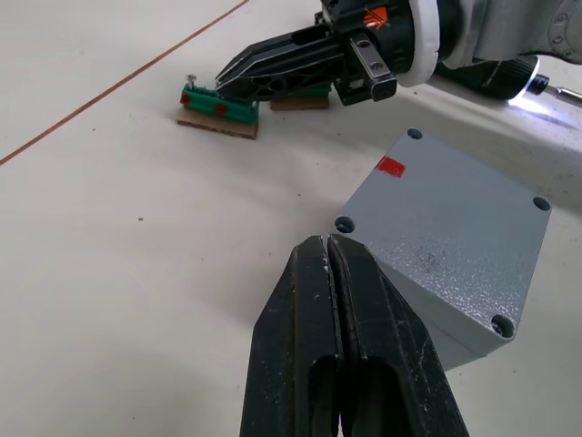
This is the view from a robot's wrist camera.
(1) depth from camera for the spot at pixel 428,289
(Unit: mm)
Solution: 118 millimetres
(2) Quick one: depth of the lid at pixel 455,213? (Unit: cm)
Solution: 14 centimetres
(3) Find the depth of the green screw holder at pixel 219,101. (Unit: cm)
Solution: 22 centimetres
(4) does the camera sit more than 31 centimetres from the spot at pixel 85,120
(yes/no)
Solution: No
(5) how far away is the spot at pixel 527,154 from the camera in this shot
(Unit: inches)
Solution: 11 inches
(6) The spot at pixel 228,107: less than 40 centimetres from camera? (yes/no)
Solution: Yes
